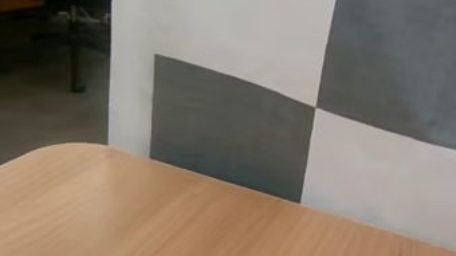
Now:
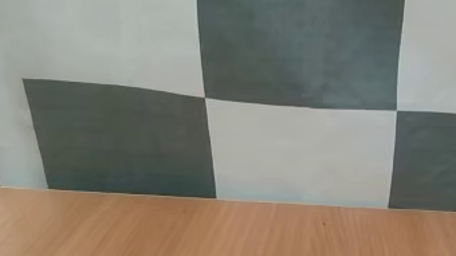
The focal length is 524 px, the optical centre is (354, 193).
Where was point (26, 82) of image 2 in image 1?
[157, 58]
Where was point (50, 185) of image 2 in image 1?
[151, 155]
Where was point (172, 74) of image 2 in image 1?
[290, 78]
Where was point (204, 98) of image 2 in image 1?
[315, 107]
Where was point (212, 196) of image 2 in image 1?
[297, 201]
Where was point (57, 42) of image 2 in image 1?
[193, 27]
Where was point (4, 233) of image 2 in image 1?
[105, 192]
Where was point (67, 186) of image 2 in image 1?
[167, 160]
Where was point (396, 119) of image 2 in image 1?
out of view
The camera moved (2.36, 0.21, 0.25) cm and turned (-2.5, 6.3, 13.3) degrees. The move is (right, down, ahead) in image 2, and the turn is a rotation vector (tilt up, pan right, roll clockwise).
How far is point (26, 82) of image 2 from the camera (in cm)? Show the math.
Same point in image 1: (157, 58)
Lens distortion: too large to triangulate
Depth by eye ≈ 43.3 cm
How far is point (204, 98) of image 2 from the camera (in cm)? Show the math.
Same point in image 1: (315, 107)
Lens distortion: small
With the camera's turn undone = (315, 107) rotated by (2.5, -6.3, -13.3) degrees = (234, 100)
Parallax in x = 234 - 204 = 30 px
Pixels from centre = 234 - 354 = -120 px
Depth = (focal length · move right - pixels from centre · move ahead) / parallax = (524 · 2.36 - (-120) · 0.25) / 30 = (1236.64 - (-30)) / 30 = 1266.64 / 30 = 42.2 cm
